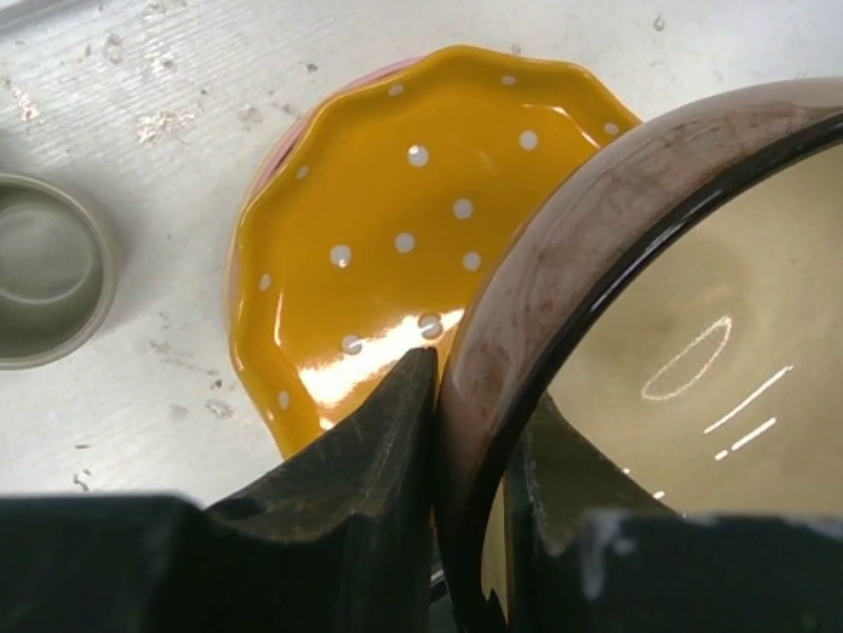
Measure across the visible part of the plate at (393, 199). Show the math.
Actual size ≈ 16.1 cm
Edge pixels: (247, 391), (519, 58)
Size in pixels = √((519 − 247)² + (391 − 58)²) = 430 px
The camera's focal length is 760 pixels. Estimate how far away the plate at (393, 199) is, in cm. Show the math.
Distance from the camera = focal length × actual size / size in pixels = 760 × 16.1 / 430 = 28.5 cm
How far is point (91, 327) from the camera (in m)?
0.258
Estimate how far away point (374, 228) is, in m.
0.294
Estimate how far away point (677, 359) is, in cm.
17.3
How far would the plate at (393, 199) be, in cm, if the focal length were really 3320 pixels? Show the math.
Distance from the camera = focal length × actual size / size in pixels = 3320 × 16.1 / 430 = 124.3 cm
